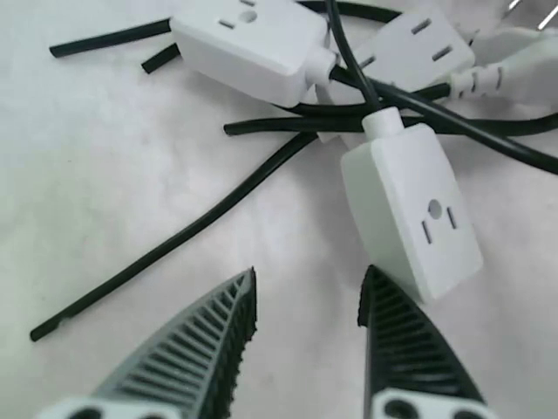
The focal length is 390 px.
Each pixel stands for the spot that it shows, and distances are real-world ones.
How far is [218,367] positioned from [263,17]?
0.10 meters

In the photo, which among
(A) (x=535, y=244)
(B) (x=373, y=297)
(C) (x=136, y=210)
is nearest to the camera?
(B) (x=373, y=297)

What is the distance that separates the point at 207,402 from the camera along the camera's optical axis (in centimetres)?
7.9

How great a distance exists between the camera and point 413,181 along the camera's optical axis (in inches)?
4.44

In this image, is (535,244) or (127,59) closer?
(535,244)

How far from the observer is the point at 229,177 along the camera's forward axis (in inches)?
6.00

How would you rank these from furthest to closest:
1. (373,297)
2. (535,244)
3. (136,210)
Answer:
1. (136,210)
2. (535,244)
3. (373,297)

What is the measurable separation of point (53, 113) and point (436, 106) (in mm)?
153

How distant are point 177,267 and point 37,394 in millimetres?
68

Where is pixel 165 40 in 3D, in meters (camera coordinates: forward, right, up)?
(0.170, -0.049, 0.073)

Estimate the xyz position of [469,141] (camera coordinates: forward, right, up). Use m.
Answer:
(0.144, 0.069, 0.025)

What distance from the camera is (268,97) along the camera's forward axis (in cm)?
13.2

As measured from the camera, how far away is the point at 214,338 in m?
0.10

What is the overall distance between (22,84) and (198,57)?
0.310 feet

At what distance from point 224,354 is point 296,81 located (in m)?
0.08

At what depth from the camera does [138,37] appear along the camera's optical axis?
6.59 inches

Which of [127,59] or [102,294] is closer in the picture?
[102,294]

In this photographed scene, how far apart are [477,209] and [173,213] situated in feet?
0.36

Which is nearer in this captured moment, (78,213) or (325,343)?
(325,343)

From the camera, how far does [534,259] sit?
133 millimetres

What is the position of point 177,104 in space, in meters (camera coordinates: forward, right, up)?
(0.163, -0.042, 0.043)

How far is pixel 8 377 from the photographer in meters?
0.15

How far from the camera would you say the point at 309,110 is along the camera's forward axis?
0.14m
